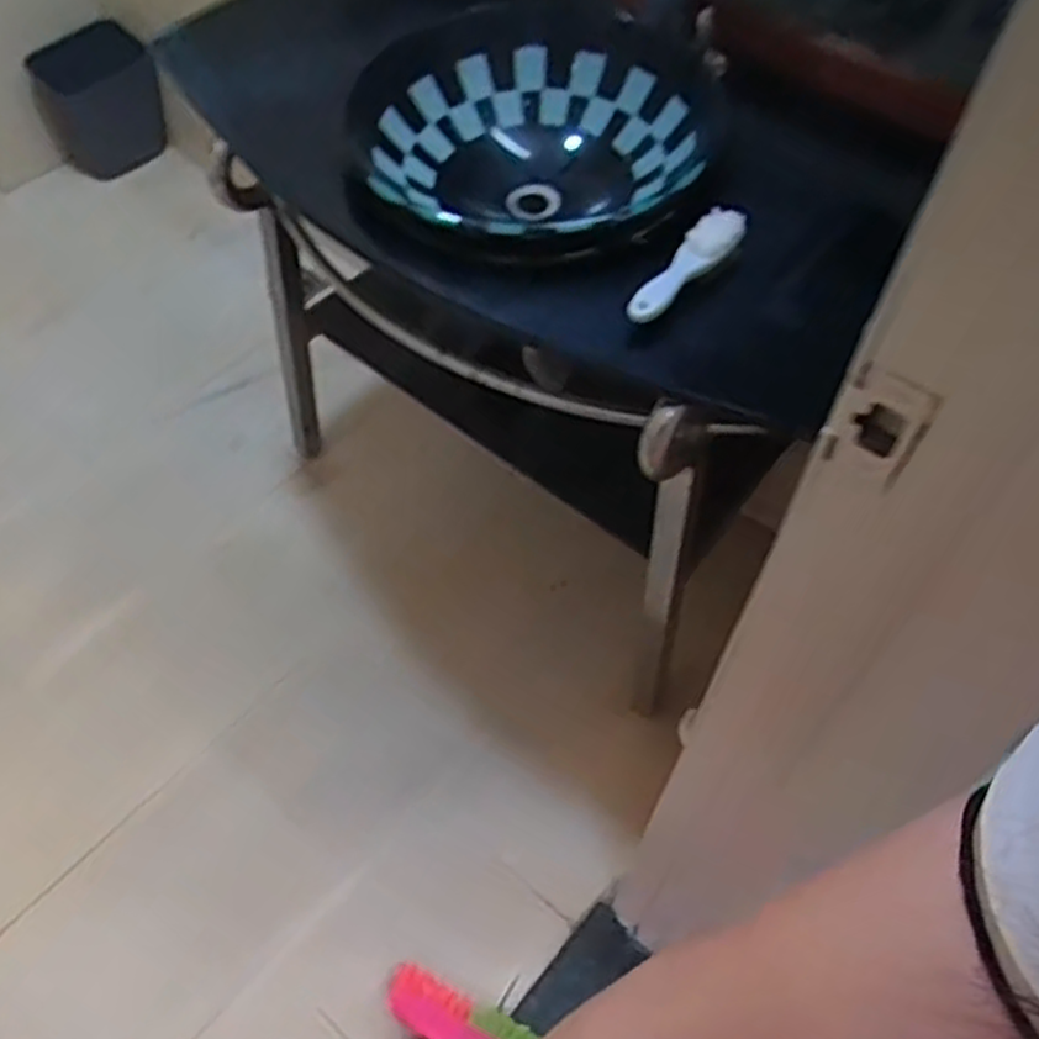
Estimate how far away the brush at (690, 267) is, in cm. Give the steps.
Opposite edges: (631, 321), (740, 212)
Physical size across the line of sight ≈ 14.9 cm
Size in the image = √((740 − 631)² + (321 − 212)²) = 154 px
Focal length ≈ 940 px
Distance = focal length × physical size ÷ size in the image = 940 × 14.9 ÷ 154 = 90.9 cm
